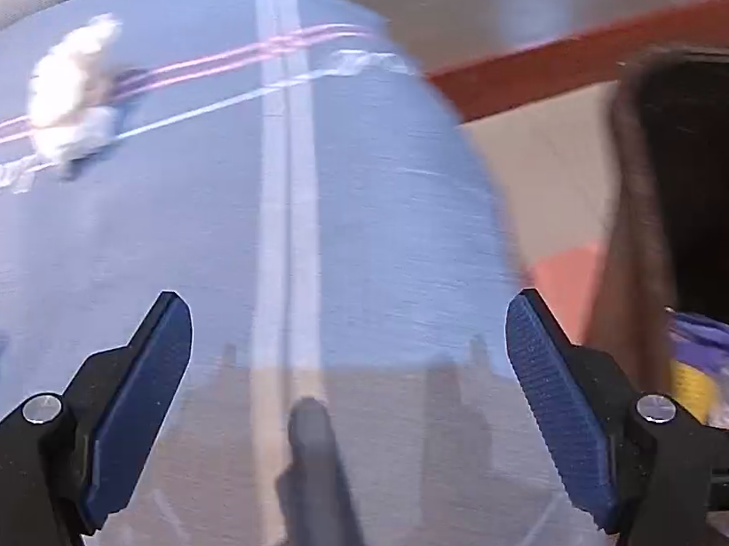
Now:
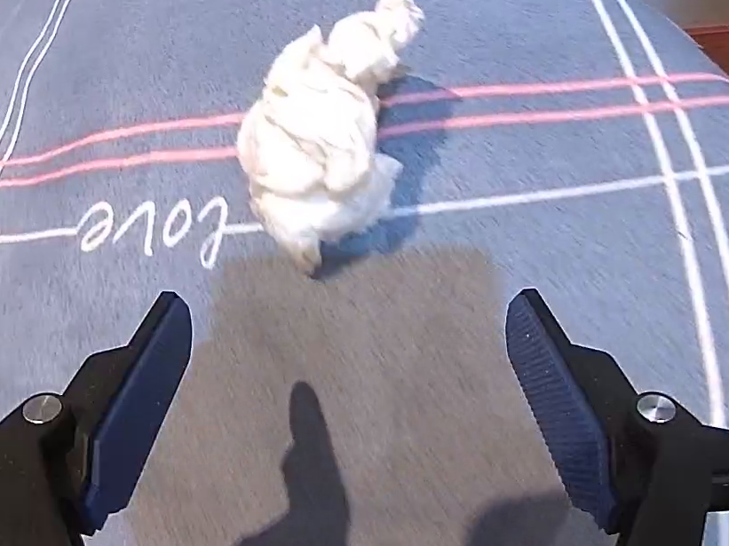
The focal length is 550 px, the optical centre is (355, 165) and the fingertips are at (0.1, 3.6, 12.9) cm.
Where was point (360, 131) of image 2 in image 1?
[77, 85]
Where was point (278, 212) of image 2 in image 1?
[42, 139]
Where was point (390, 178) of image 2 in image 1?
[111, 120]
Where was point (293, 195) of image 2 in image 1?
[44, 128]
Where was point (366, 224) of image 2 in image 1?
[95, 145]
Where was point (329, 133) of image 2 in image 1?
[61, 91]
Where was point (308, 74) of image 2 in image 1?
[51, 63]
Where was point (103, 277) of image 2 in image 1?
out of view
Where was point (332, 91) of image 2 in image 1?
[64, 69]
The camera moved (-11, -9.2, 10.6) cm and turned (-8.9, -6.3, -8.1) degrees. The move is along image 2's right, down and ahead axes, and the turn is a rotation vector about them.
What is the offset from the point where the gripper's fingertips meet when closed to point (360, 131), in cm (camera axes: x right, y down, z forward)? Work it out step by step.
Same point in image 1: (77, 85)
Lens distortion: too large to triangulate
Depth ≈ 15.1 cm
Right of the camera = (x - centre x) * depth / focal length = (360 - 355) * 15.1 / 550 = 0.1 cm
Down from the camera = (y - centre y) * depth / focal length = (131 - 165) * 15.1 / 550 = -0.9 cm
From the fingertips = (right, down, depth) - fingertips = (0.1, -0.9, 15.1) - (0.1, 3.6, 12.9) = (0.0, -4.5, 2.2) cm
Would closing now pinch that exact spot? no
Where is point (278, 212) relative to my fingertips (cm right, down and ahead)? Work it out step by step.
Same point in image 1: (42, 139)
Lens distortion: too large to triangulate
Depth ≈ 16.3 cm
Right of the camera = (x - centre x) * depth / focal length = (278 - 355) * 16.3 / 550 = -2.3 cm
Down from the camera = (y - centre y) * depth / focal length = (212 - 165) * 16.3 / 550 = 1.4 cm
From the fingertips = (right, down, depth) - fingertips = (-2.3, 1.4, 16.3) - (0.1, 3.6, 12.9) = (-2.4, -2.2, 3.4) cm
Would closing now pinch that exact spot? no
